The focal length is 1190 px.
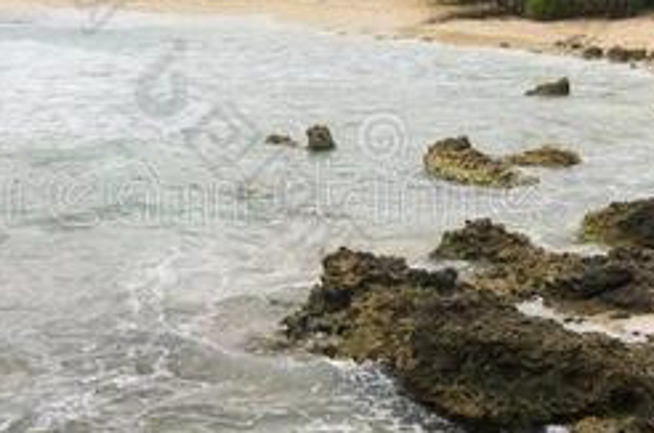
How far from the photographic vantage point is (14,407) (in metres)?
9.61

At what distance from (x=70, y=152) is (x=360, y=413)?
499 inches

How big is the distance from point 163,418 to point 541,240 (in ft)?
21.6

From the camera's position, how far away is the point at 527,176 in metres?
18.3

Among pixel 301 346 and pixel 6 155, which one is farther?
pixel 6 155

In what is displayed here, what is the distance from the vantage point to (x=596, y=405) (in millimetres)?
9176

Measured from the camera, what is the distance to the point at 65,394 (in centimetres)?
991

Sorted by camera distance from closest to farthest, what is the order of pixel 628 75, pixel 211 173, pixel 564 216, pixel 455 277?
pixel 455 277
pixel 564 216
pixel 211 173
pixel 628 75

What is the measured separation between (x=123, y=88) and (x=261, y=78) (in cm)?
414

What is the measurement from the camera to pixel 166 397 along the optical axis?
32.4 ft

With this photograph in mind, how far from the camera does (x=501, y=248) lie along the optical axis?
1355 cm

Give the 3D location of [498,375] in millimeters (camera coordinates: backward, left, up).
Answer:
(-9449, -1325, -1234)

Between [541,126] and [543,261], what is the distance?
10.8m

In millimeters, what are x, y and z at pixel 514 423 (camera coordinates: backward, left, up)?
(-9191, -1404, -1557)

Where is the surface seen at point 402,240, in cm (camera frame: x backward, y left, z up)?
(-1470, -92, -29)

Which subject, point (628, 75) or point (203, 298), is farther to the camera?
point (628, 75)

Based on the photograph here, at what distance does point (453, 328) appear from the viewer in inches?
386

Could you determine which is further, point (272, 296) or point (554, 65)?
point (554, 65)

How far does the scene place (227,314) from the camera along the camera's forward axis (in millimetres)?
11943

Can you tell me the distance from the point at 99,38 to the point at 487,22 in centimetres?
1555

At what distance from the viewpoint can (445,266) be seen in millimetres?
13392

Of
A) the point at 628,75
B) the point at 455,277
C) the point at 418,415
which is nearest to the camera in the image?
the point at 418,415

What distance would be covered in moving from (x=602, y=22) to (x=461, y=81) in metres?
13.3
